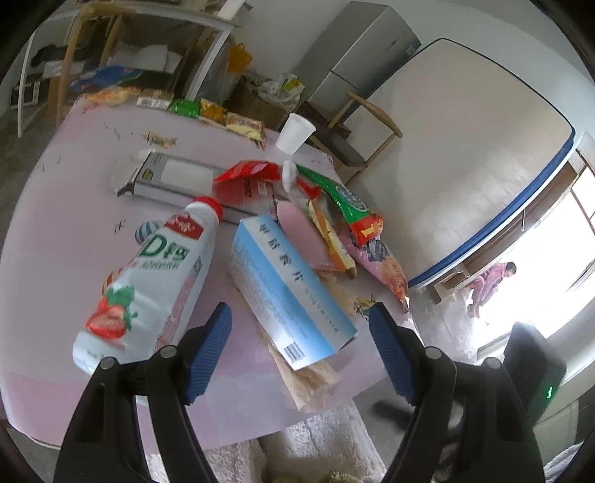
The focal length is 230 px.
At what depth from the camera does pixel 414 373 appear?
0.211 feet

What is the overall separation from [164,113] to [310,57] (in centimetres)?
205.2

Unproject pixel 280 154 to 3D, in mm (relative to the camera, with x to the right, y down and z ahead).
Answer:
(-38, -214, 481)

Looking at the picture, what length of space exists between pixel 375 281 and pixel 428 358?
32.1cm

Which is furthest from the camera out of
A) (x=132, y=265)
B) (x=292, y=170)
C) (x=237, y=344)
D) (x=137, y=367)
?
(x=292, y=170)

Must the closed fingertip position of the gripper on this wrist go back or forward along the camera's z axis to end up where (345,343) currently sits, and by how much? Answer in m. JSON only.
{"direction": "forward", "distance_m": 0.027}

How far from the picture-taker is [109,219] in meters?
0.177

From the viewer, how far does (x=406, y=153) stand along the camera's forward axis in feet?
4.445

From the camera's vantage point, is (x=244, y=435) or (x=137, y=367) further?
(x=244, y=435)

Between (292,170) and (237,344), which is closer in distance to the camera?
(237,344)

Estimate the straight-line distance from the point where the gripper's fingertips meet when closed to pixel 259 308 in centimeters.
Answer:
8.3

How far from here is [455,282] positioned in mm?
1790

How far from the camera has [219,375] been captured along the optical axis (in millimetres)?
163

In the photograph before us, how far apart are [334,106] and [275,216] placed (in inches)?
76.91

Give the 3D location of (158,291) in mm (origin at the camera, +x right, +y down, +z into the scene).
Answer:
(-84, 25, 119)

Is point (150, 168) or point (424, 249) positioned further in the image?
point (424, 249)

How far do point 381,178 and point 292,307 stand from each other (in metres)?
1.556

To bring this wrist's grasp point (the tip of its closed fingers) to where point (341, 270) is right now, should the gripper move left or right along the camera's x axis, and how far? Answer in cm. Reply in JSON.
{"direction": "right", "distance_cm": 4.9}

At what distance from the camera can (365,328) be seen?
295 millimetres

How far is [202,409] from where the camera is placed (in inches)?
5.33

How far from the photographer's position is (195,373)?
0.068m

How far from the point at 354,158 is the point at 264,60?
1546 millimetres

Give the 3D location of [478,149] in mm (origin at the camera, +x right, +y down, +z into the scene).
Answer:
(1127, -626, 988)

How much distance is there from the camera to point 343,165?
1004 mm

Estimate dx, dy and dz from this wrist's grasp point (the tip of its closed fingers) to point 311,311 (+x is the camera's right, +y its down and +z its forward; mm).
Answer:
(10, 10, 32)

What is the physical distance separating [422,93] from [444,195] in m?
0.865

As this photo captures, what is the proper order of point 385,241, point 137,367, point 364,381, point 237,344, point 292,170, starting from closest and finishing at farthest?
point 137,367 → point 237,344 → point 364,381 → point 292,170 → point 385,241
